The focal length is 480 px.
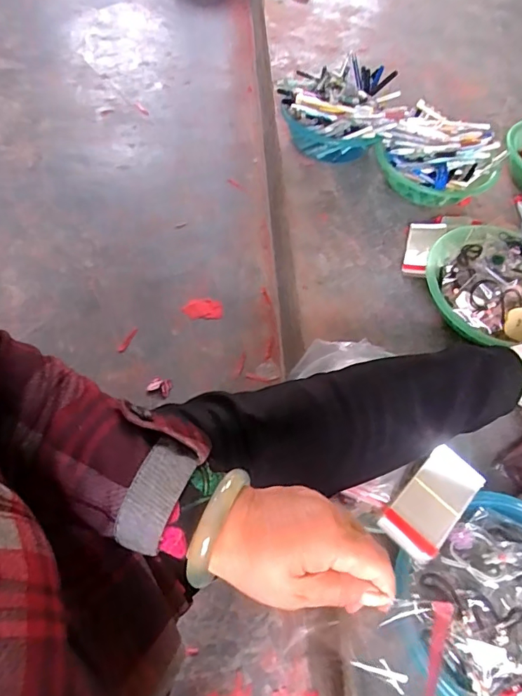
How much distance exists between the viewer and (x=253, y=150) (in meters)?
1.235

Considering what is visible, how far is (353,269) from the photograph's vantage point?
0.825 meters

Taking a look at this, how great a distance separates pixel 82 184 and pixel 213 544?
108.3 centimetres

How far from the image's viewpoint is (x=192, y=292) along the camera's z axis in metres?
0.997

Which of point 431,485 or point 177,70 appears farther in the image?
point 177,70

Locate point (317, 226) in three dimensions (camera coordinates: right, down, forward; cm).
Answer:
(10.5, -22.5, 88.4)

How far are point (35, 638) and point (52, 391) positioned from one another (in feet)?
0.489

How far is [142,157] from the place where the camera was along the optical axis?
1.213 metres

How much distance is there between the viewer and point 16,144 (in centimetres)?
119.2

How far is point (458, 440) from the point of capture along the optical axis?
673 millimetres

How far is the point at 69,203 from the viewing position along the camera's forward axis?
3.601ft

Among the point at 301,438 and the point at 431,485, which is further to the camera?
the point at 431,485

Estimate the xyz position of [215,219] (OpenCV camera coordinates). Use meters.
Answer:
(-0.109, -0.303, 1.124)

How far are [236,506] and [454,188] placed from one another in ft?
2.569

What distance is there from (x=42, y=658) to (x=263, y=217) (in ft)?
3.390

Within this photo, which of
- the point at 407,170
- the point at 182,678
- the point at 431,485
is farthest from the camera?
the point at 407,170

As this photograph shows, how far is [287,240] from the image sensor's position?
0.884 metres

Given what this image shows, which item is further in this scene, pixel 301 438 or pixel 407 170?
pixel 407 170

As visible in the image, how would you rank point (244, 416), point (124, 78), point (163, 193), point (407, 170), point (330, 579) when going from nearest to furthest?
point (330, 579) → point (244, 416) → point (407, 170) → point (163, 193) → point (124, 78)

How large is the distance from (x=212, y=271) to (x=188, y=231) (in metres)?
0.131

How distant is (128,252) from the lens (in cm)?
103.6

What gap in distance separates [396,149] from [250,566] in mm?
825

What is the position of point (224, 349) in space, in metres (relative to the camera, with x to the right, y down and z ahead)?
(-0.073, 0.003, 0.945)
